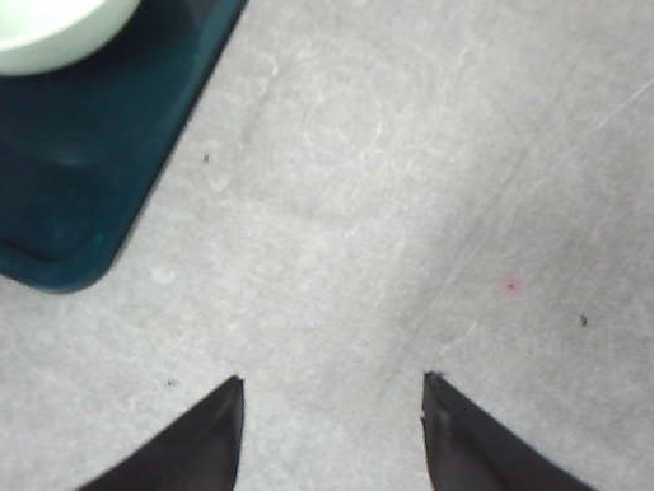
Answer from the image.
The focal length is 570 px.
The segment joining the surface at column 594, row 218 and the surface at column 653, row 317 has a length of 54 millimetres.
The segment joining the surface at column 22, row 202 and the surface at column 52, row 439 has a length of 107 millimetres.
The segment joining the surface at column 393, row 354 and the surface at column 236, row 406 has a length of 161 millimetres.
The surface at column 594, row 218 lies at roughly 282 millimetres from the camera.
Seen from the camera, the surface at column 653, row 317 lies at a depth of 273 millimetres.
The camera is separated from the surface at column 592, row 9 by 307 millimetres.
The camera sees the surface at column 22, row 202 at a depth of 267 millimetres.
